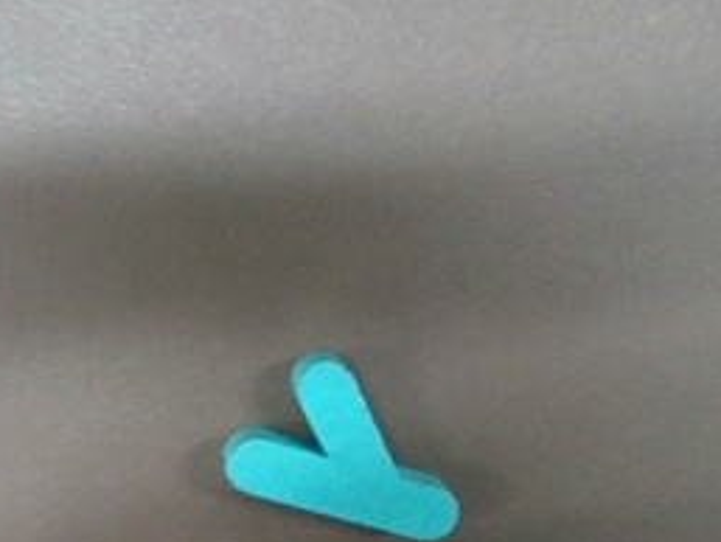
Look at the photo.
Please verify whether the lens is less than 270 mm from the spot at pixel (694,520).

Yes.

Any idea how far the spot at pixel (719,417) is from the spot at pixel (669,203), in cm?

That's roughly 3.5 cm.

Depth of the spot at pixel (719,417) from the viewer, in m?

It's roughly 0.177 m from the lens.

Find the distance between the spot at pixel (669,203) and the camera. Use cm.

Roughly 17.0 cm.

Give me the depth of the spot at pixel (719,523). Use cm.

That's 17.9 cm.

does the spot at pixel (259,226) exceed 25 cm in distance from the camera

No.

